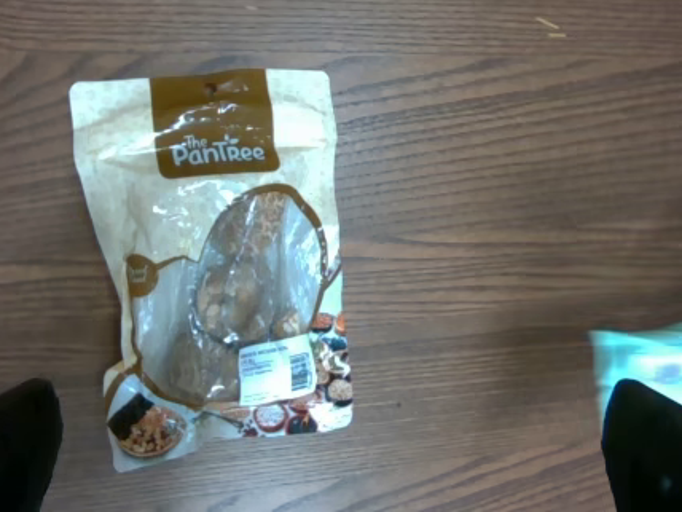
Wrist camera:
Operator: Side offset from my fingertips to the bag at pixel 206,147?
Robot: left 6.7 cm
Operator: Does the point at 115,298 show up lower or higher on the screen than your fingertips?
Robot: higher
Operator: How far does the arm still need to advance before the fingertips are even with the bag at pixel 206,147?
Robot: 21.4 cm
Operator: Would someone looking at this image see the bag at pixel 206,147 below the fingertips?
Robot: no
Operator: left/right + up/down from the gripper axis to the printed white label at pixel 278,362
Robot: left 2.7 cm; down 13.9 cm
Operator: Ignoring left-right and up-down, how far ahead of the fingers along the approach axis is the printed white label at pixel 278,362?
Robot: 17.4 cm
